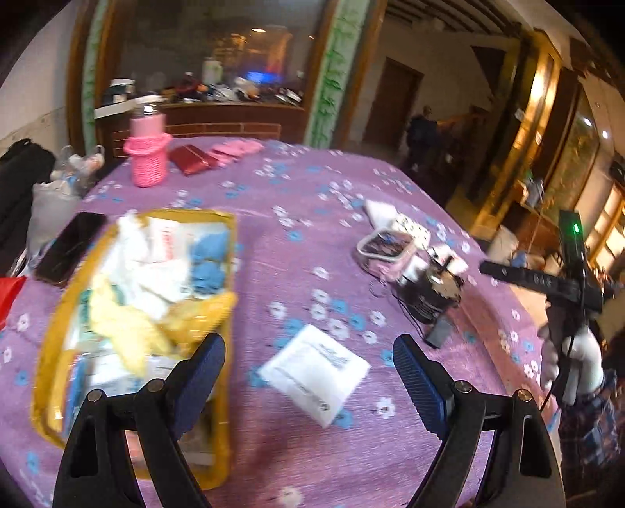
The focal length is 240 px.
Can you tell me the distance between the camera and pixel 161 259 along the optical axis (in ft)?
0.757

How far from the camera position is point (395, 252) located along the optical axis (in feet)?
1.049

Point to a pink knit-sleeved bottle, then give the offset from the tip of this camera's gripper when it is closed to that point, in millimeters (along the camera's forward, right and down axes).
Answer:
(147, 156), offset (209, -303, -250)

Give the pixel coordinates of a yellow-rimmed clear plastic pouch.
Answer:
(224, 281)

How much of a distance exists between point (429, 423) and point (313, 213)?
0.381 m

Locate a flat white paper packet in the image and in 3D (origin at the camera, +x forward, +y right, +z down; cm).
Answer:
(316, 371), at (20.8, 0.7, 9.3)

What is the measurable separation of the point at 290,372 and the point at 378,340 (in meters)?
0.106

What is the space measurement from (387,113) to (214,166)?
15.628ft

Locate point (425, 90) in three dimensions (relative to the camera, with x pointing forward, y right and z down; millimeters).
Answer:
(3309, 2293, -3516)

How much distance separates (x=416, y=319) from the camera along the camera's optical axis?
0.284 metres

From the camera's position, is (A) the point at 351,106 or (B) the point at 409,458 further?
(A) the point at 351,106

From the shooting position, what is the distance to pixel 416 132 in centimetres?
251.6

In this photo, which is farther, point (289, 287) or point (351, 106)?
point (351, 106)

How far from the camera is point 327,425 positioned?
6.76 inches

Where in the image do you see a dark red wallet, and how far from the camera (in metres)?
[191, 159], 0.458 metres

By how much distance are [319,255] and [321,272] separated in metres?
0.032

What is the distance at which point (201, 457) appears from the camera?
12.0 centimetres

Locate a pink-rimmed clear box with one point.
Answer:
(385,250)

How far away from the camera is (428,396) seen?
0.070 meters

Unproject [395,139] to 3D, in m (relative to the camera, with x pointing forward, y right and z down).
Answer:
(4.151, 1.772, -2.670)

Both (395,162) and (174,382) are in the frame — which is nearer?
(174,382)

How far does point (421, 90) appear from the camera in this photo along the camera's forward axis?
10.926 feet

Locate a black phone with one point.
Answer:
[68, 245]
